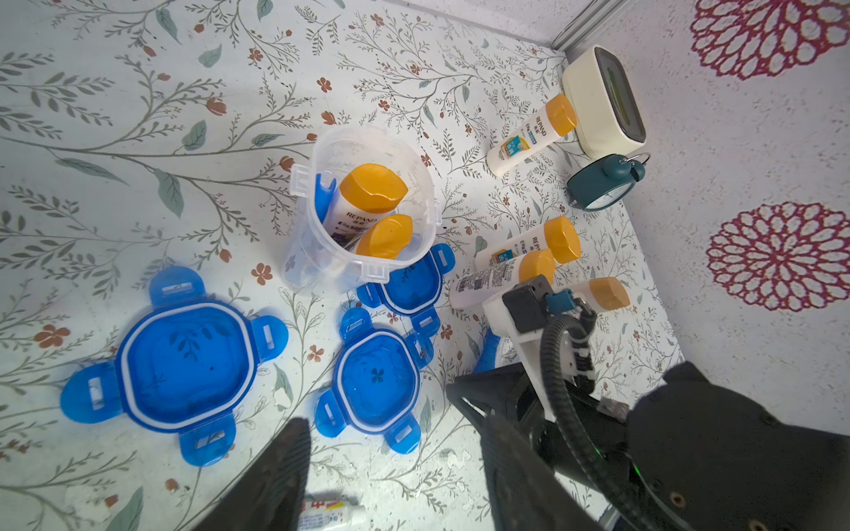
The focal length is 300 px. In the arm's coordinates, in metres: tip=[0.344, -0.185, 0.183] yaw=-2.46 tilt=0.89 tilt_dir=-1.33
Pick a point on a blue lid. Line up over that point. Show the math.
Blue lid: pixel (370, 399)
Spot straight below the gripper: (305, 390)
Offset right in the image ≈ 0.056 m
Offset up in the image ≈ -0.008 m
Image right, in the arm's axes = (cos(yaw), sin(yaw)) = (cos(-2.46), sin(-2.46)) = (-0.777, -0.630)
Image up, in the arm's axes = (-sin(yaw), cos(yaw)) = (0.630, -0.777)
Move = offset right × image right + offset up × image up = 0.056 × (-0.777, -0.630) + (-0.008) × (0.630, -0.777) = (-0.049, -0.029) m
Target = tip + move = (0.344, -0.185) + (-0.049, -0.029) = (0.295, -0.214) m
Length of the move = √((-0.049)² + (-0.029)²) = 0.057 m
Lined up to begin with (within 0.02 m)? 0.057 ≥ 0.02, so no
